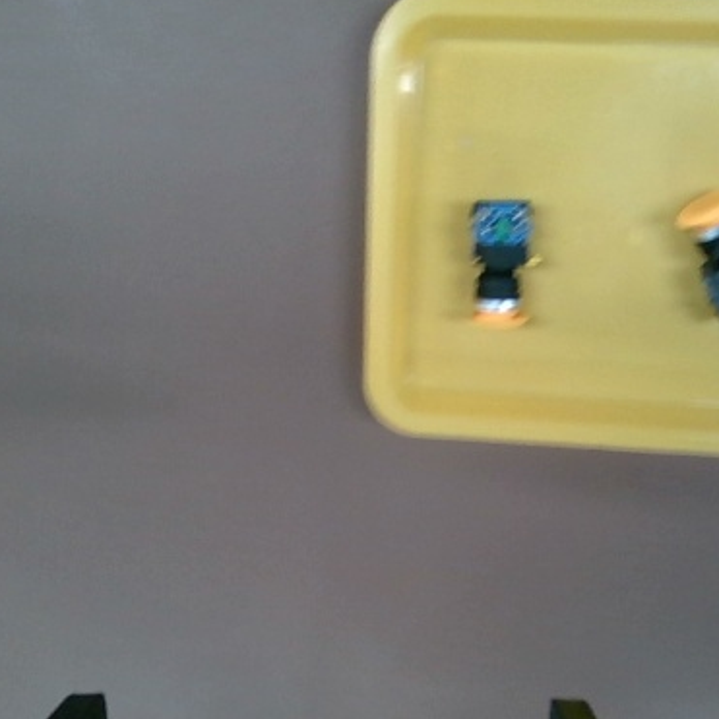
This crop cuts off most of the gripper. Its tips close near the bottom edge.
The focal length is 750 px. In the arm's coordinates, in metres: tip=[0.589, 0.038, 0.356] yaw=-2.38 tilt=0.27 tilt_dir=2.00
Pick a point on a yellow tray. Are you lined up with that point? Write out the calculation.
Yellow tray: at (584, 101)
Going straight down, the gripper lands at: (411, 331)
Gap right in the picture ≈ 0.103 m
Gap up in the picture ≈ 0.141 m
Picture right, in the arm's axes = (cos(yaw), sin(yaw)) = (cos(-2.38), sin(-2.38)) = (-0.724, -0.690)
Picture up, in the arm's axes = (-sin(yaw), cos(yaw)) = (0.690, -0.724)
Move = gap right * picture right + gap up * picture up = 0.103 * (-0.724, -0.690) + 0.141 * (0.690, -0.724) = (0.023, -0.173) m
Goal = tip + move = (0.589, 0.038) + (0.023, -0.173) = (0.612, -0.135) m
Length of the move = sqrt(0.023^2 + (-0.173)^2) = 0.175 m
Lined up (within 0.02 m)? 0.175 >= 0.02, so no
